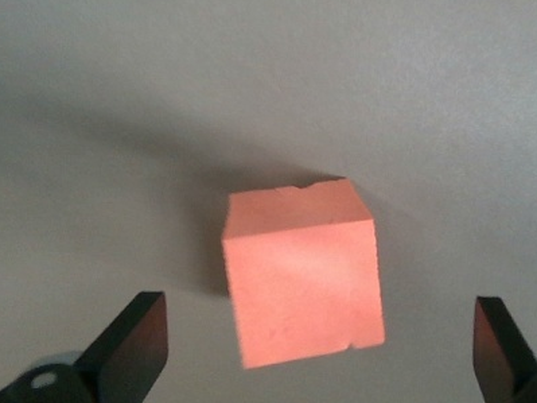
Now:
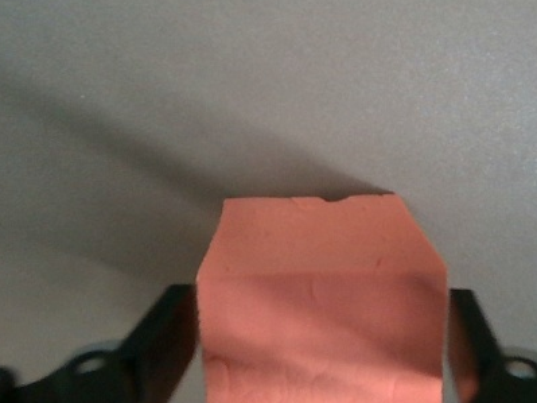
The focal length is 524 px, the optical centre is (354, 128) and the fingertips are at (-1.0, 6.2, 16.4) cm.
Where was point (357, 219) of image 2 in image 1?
[319, 197]
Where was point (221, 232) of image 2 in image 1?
[232, 213]
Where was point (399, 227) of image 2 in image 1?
[347, 199]
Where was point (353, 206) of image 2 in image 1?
[316, 189]
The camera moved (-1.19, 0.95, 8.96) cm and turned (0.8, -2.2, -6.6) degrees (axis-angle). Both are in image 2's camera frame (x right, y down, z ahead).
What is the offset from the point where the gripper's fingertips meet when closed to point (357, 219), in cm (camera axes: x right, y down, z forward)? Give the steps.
Same point in image 1: (319, 197)
Lens distortion: small
With the camera's turn undone = (319, 197) rotated by (-0.8, 2.2, 6.6) degrees = (331, 201)
Parallax in x = 331 - 357 = -26 px
Pixels from centre = 331 - 354 = -23 px
Depth = (focal length × move right - pixels from centre × move ahead) / parallax = (524 × (-1.19) - (-23) × 8.96) / (-26) = (-623.56 - (-206.08)) / (-26) = -417.48 / (-26) = 16.1 cm
Right of the camera = (x - centre x) × depth / focal length = (357 - 354) × 16.1 / 524 = 0.1 cm
Down from the camera = (y - centre y) × depth / focal length = (219 - 128) × 16.1 / 524 = 2.8 cm
Offset = (right, down, depth) - fingertips = (0.1, 2.8, 16.1) - (-1.0, 6.2, 16.4) = (1.1, -3.4, -0.3) cm
Would closing now pinch that exact spot? no
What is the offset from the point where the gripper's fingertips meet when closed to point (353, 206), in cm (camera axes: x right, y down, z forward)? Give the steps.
Same point in image 1: (316, 189)
Lens distortion: small
With the camera's turn undone = (316, 189) rotated by (-0.8, 2.2, 6.6) degrees = (329, 193)
Parallax in x = 329 - 353 = -24 px
Pixels from centre = 329 - 354 = -25 px
Depth = (focal length × move right - pixels from centre × move ahead) / parallax = (524 × (-1.19) - (-25) × 8.96) / (-24) = (-623.56 - (-224)) / (-24) = -399.56 / (-24) = 16.6 cm
Right of the camera = (x - centre x) × depth / focal length = (353 - 354) × 16.6 / 524 = 0.0 cm
Down from the camera = (y - centre y) × depth / focal length = (206 - 128) × 16.6 / 524 = 2.5 cm
Offset = (right, down, depth) - fingertips = (0.0, 2.5, 16.6) - (-1.0, 6.2, 16.4) = (1.0, -3.7, 0.2) cm
Would closing now pinch that exact spot? no
